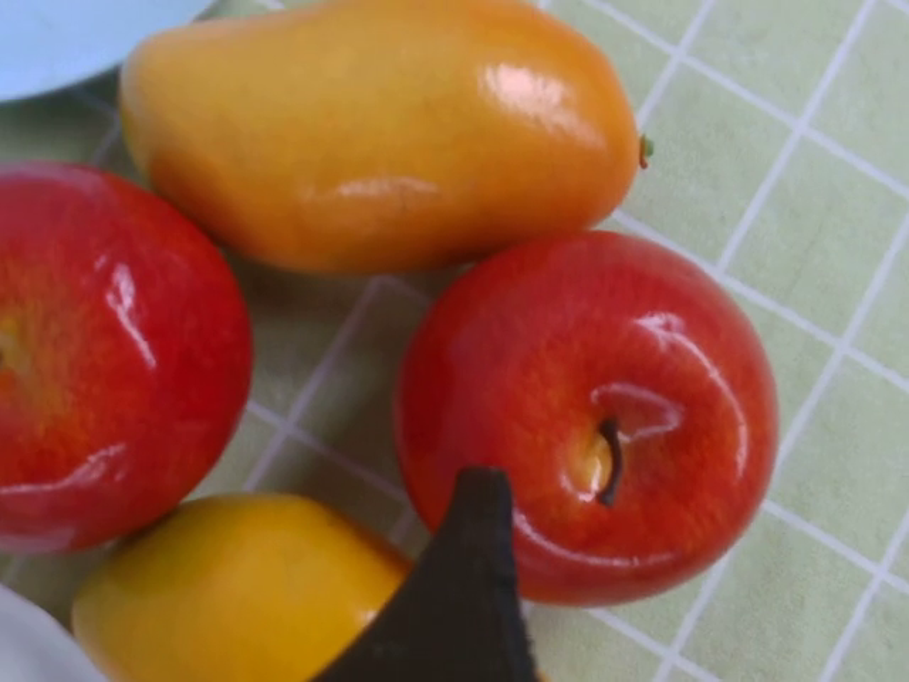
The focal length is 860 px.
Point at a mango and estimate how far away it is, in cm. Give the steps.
Position in the image: (335, 135)
Endpoints: (125, 137), (639, 137)
Size in the image = 639 − 125 = 514 px
Real size ≈ 11.0 cm
Distance from the camera = focal length × real size ÷ size in the image = 860 × 11.0 ÷ 514 = 18.4 cm
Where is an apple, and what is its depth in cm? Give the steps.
Position in the image: (585, 365)
Endpoints: (435, 305), (745, 528)
Size in the image = √((745 − 435)² + (528 − 305)²) = 382 px
Real size ≈ 7.7 cm
Distance from the camera = focal length × real size ÷ size in the image = 860 × 7.7 ÷ 382 = 17.3 cm
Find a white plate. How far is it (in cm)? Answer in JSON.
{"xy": [58, 43], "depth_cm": 22.1}
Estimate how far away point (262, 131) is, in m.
0.170
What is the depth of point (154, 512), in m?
0.173
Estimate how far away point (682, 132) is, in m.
0.232
